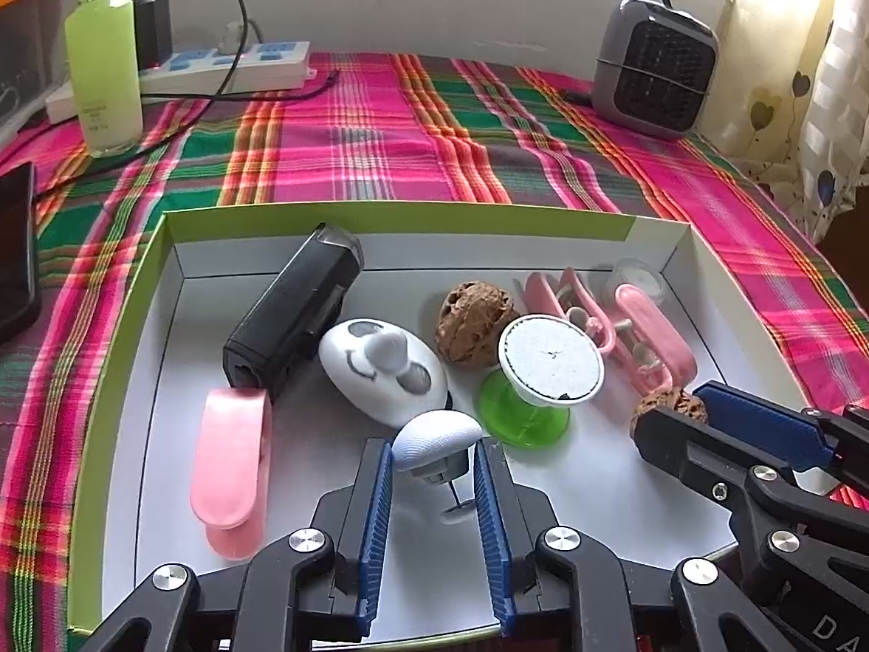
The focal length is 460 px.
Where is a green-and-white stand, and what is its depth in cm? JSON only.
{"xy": [543, 374], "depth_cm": 12.7}
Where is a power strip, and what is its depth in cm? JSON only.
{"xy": [225, 64], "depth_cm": 29.9}
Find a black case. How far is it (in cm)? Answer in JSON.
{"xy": [295, 315], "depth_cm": 13.7}
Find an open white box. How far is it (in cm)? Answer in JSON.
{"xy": [122, 352], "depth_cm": 11.2}
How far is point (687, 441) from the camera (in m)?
0.12
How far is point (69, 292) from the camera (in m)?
0.16
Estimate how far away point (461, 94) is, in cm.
35.9
